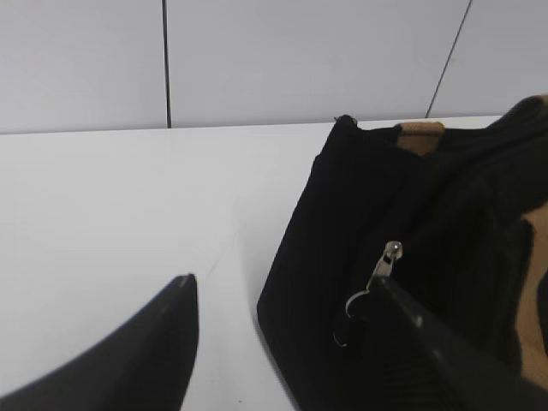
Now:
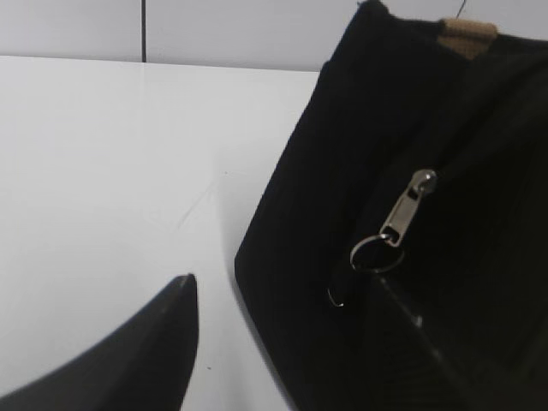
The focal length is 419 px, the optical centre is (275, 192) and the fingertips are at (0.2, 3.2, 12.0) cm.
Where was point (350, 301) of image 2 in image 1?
[351, 343]
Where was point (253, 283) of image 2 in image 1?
[273, 328]
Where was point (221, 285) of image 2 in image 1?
[247, 329]
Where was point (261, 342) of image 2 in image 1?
[283, 380]
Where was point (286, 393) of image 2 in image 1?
out of view
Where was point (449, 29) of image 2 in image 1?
[405, 131]
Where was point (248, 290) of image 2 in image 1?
[270, 334]
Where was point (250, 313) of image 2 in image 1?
[272, 354]
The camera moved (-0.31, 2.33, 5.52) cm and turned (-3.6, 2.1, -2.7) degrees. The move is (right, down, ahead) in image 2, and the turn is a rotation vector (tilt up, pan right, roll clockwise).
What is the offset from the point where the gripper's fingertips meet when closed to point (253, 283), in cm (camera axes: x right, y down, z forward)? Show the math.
Same point in image 1: (273, 328)
Lens distortion: small
With the camera's turn undone = (273, 328) rotated by (3.6, -2.1, 2.7) degrees = (252, 299)
Parallax in y = 299 - 283 = 16 px
Pixels from centre = 299 - 192 = 107 px
Depth = (focal length * move down - pixels from centre * move ahead) / parallax = (419 * 2.33 - 107 * 5.52) / 16 = (976.27 - 590.64) / 16 = 385.63 / 16 = 24.1 cm
Right of the camera = (x - centre x) * depth / focal length = (253 - 275) * 24.1 / 419 = -1.3 cm
Down from the camera = (y - centre y) * depth / focal length = (283 - 192) * 24.1 / 419 = 5.2 cm
From the fingertips = (right, down, depth) - fingertips = (-1.3, 5.2, 24.1) - (0.2, 3.2, 12.0) = (-1.5, 2.0, 12.1) cm
Is that point where the fingertips would close? no
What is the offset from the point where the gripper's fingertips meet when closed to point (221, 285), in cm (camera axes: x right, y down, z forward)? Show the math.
Same point in image 1: (247, 329)
Lens distortion: small
With the camera's turn undone = (247, 329) rotated by (3.6, -2.1, 2.7) degrees = (226, 299)
Parallax in y = 299 - 285 = 14 px
Pixels from centre = 299 - 192 = 107 px
Depth = (focal length * move down - pixels from centre * move ahead) / parallax = (419 * 2.33 - 107 * 5.52) / 14 = (976.27 - 590.64) / 14 = 385.63 / 14 = 27.5 cm
Right of the camera = (x - centre x) * depth / focal length = (221 - 275) * 27.5 / 419 = -3.5 cm
Down from the camera = (y - centre y) * depth / focal length = (285 - 192) * 27.5 / 419 = 6.1 cm
From the fingertips = (right, down, depth) - fingertips = (-3.5, 6.1, 27.5) - (0.2, 3.2, 12.0) = (-3.7, 2.9, 15.5) cm
Is that point where the fingertips would close? no
